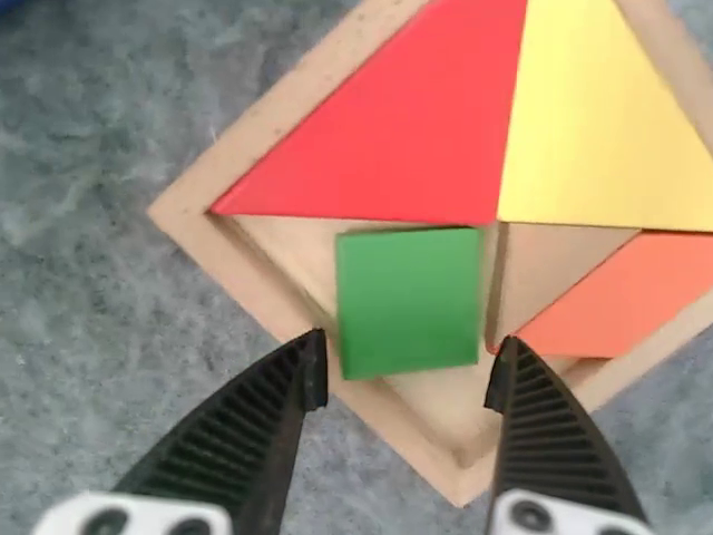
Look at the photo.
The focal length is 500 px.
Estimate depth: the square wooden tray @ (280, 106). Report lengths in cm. 12.1 centimetres.
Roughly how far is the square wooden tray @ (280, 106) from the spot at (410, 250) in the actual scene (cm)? 4.8 centimetres.
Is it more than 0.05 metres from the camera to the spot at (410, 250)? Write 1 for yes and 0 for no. 1
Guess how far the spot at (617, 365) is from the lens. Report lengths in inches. 5.8 inches.
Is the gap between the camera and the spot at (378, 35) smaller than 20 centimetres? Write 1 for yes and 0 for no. 1
